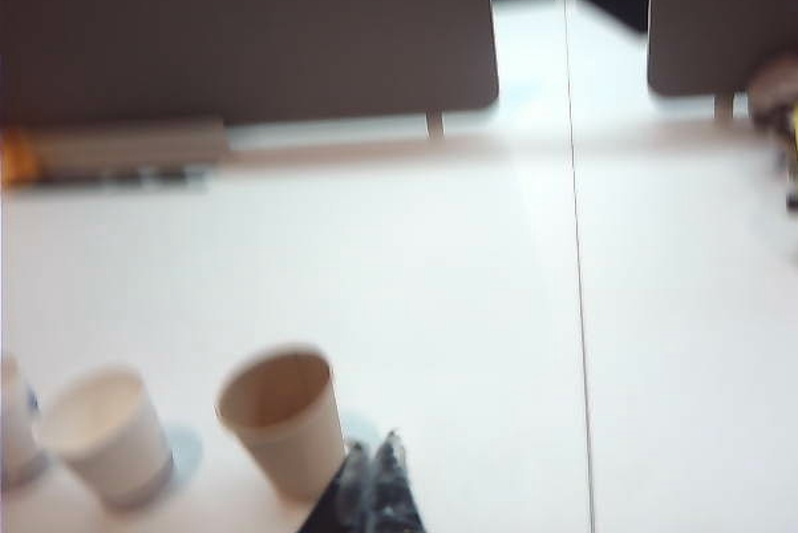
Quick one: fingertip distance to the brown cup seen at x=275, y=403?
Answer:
370 mm
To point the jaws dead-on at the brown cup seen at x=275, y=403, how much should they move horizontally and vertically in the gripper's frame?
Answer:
109 mm to the left, 264 mm down
